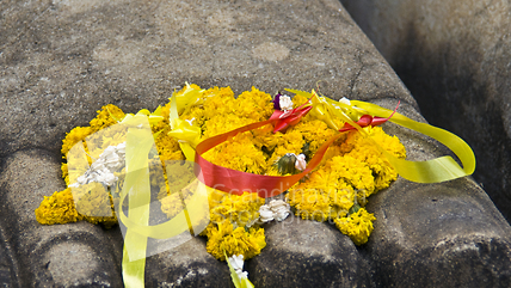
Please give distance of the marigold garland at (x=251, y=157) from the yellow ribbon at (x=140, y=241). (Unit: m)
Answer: roughly 0.116 m
